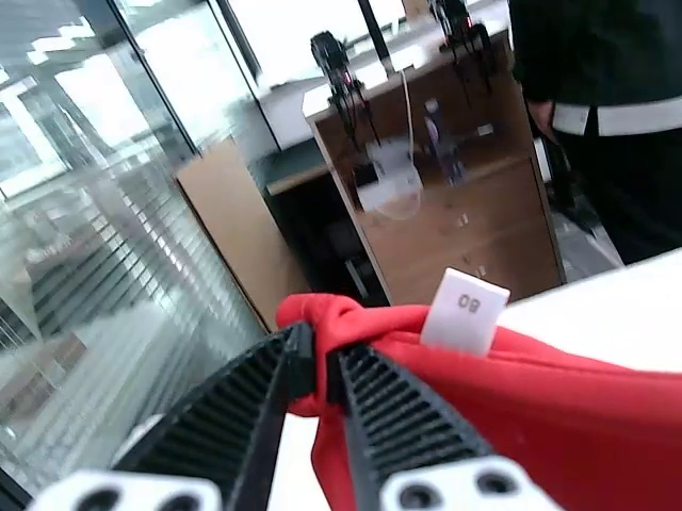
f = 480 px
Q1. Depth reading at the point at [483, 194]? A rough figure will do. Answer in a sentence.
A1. The depth is 146 centimetres.

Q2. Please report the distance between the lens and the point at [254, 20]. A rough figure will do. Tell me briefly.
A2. 220 centimetres, roughly.

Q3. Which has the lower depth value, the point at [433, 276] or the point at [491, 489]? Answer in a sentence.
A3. It's the point at [491, 489].

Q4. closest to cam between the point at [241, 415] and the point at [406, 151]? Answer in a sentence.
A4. That's the point at [241, 415].

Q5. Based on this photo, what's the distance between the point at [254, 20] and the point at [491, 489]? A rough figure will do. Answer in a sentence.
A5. My estimate is 241 centimetres.

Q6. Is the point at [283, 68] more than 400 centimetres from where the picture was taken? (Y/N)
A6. N.

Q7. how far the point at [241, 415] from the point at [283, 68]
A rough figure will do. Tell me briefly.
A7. Straight line: 235 centimetres.

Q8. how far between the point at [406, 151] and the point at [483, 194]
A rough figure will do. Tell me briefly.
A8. Just about 27 centimetres.

